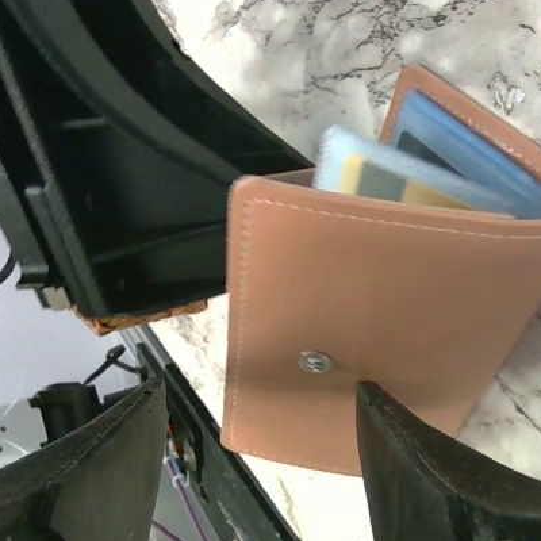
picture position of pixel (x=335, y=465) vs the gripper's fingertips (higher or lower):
lower
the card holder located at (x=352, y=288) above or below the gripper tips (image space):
above
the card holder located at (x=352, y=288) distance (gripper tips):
44 millimeters
